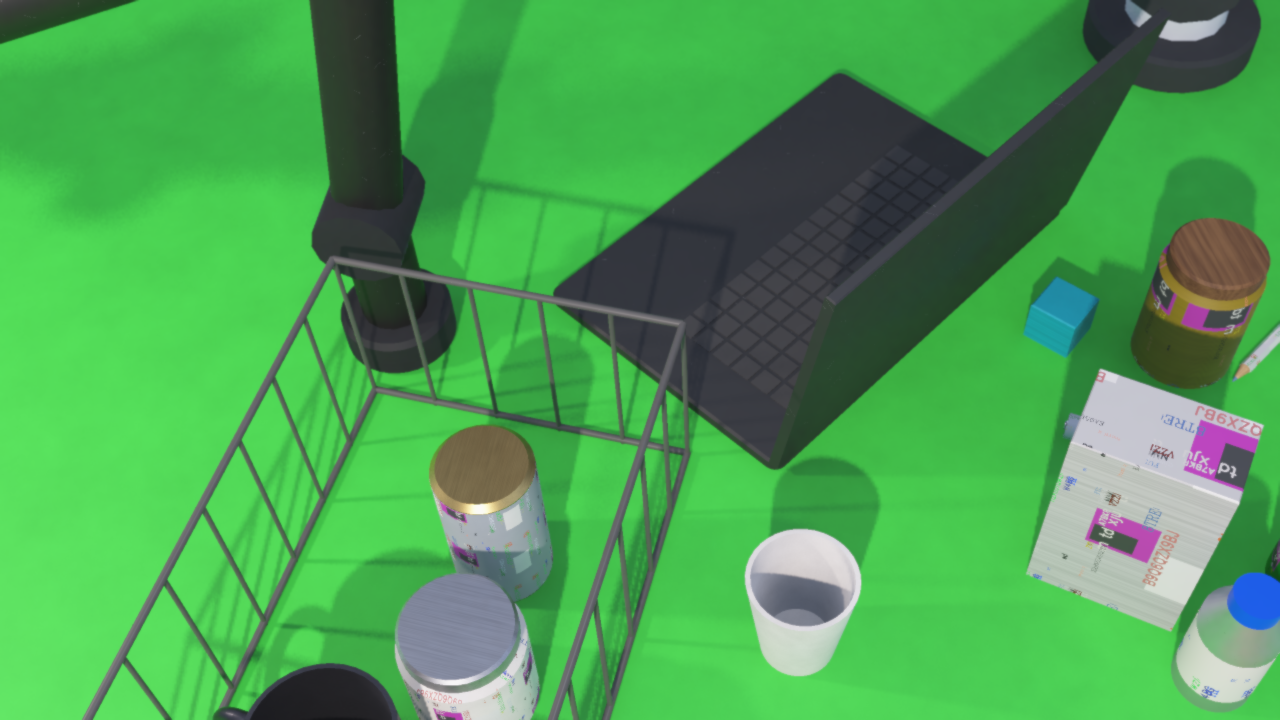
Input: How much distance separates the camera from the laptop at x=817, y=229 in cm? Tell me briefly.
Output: Roughly 113.5 cm.
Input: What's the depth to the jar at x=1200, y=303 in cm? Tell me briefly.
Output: Estimated at 96.6 cm.
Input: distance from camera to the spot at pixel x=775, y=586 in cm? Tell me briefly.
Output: Looks like 91.9 cm.
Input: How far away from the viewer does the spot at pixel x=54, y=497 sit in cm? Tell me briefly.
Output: Somewhere near 102.8 cm.
